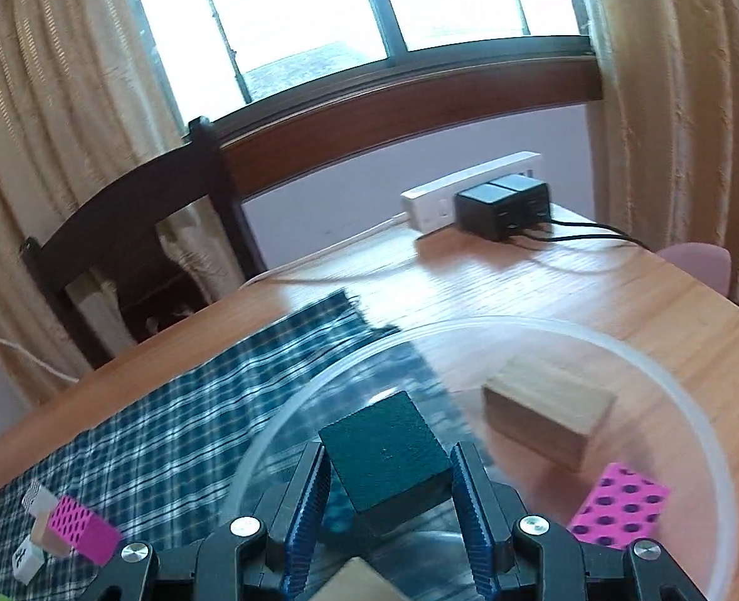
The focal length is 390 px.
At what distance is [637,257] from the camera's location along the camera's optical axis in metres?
0.275

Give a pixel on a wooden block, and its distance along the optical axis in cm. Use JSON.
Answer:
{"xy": [547, 416], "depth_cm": 15.1}

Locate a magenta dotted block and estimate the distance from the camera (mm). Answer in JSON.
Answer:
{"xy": [620, 504], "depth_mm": 105}

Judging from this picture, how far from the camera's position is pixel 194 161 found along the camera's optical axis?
489mm

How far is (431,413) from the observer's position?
0.695ft

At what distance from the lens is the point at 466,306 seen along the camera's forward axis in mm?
294

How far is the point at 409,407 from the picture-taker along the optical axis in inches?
4.31

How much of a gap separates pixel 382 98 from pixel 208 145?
0.358 meters

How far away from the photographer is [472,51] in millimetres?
736

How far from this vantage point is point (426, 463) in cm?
9.5

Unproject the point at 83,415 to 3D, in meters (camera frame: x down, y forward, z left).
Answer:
(0.121, 0.354, 0.346)

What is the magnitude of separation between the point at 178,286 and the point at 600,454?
60.0cm

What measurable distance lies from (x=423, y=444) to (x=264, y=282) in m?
0.393

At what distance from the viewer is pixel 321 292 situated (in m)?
0.388

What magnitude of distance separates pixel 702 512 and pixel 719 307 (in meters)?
0.185

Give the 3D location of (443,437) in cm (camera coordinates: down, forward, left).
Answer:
(7.3, 19.5, -4.0)

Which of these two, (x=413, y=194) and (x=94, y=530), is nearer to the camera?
(x=94, y=530)

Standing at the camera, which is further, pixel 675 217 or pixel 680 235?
pixel 680 235

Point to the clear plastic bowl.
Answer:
(698, 432)

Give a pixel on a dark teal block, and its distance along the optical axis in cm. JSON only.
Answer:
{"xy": [384, 460], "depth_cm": 9.7}

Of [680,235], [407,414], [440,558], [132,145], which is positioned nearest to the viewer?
[407,414]
